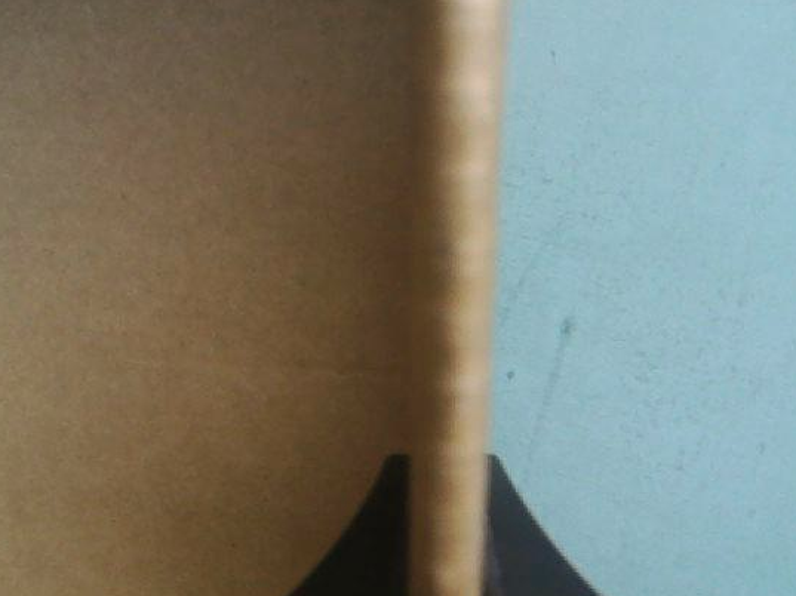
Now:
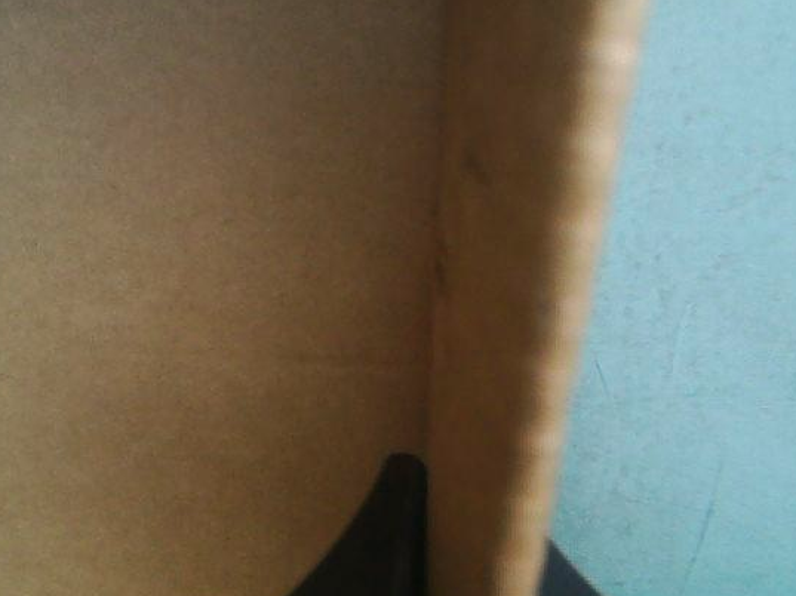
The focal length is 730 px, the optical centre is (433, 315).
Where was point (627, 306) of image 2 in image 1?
hidden
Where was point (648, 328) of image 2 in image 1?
hidden
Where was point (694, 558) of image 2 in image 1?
hidden
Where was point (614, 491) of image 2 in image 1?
hidden
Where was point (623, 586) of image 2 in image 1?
hidden
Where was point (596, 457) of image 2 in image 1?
hidden
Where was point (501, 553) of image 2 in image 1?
on the gripper
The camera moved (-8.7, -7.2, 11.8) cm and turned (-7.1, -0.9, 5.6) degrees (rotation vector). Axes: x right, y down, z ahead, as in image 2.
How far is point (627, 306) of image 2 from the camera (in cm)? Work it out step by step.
In image 1: hidden, so can't triangulate
Depth by eye ~ 24.0 cm
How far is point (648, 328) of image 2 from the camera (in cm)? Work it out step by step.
In image 1: hidden, so can't triangulate
Depth by eye ~ 24.0 cm
